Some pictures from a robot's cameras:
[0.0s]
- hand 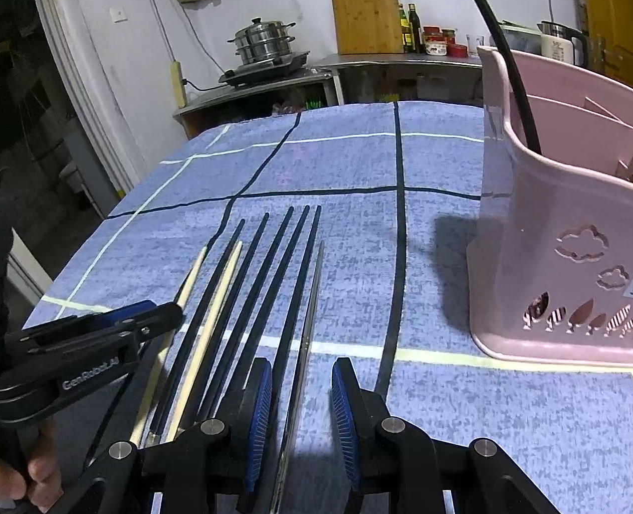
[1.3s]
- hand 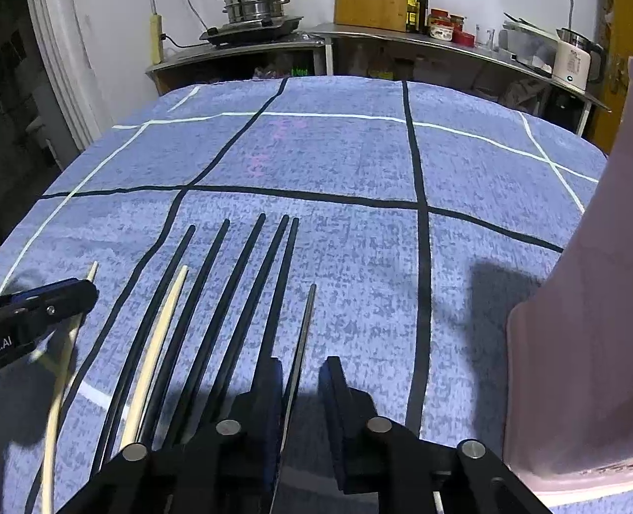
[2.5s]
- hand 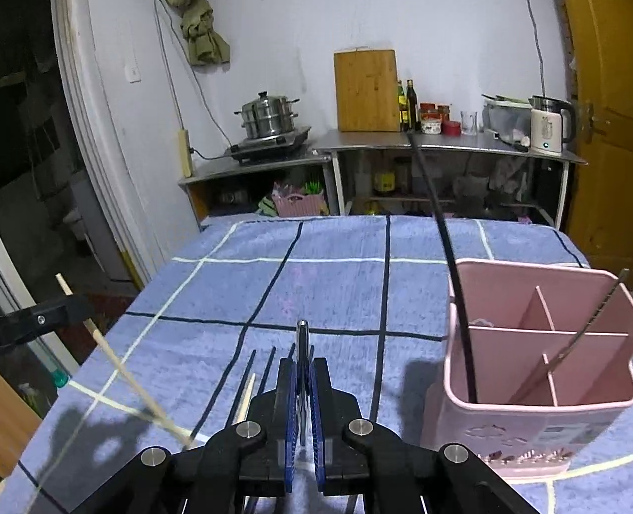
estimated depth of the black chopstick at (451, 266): 0.151 meters
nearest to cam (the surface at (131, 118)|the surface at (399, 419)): the surface at (399, 419)
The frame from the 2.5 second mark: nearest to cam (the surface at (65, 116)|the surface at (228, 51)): the surface at (228, 51)
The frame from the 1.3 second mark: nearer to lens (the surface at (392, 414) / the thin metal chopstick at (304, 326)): the surface at (392, 414)
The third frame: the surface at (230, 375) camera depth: 0.304 meters
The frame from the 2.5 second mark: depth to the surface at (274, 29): 1.295 meters
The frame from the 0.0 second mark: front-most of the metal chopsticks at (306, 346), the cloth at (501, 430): the cloth
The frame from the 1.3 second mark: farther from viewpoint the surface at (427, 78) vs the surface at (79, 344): the surface at (427, 78)
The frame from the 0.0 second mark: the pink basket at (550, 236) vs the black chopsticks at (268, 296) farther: the black chopsticks
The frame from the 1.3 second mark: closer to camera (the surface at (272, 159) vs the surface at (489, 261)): the surface at (489, 261)
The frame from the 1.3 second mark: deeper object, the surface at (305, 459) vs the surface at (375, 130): the surface at (375, 130)
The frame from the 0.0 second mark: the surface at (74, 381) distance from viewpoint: 0.091 meters
